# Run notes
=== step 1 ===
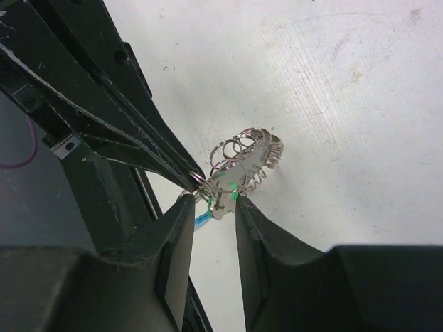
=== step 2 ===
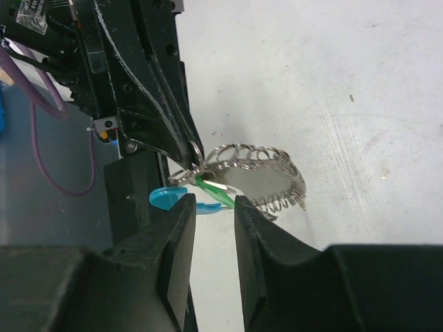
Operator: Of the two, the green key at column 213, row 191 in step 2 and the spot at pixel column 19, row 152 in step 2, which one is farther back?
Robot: The spot at pixel column 19, row 152 in step 2
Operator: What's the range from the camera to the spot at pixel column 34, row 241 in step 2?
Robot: 66.5 cm
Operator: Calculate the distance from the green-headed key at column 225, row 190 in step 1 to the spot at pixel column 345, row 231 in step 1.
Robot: 28.1 cm
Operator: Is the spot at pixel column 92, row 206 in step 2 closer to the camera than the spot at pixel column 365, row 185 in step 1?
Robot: No
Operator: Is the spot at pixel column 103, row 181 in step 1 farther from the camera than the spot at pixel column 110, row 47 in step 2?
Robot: Yes
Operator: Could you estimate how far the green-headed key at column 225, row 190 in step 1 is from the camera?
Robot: 17.3 cm
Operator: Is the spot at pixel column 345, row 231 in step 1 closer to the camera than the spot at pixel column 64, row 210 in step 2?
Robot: Yes
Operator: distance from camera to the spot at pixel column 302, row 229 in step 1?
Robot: 40.3 cm
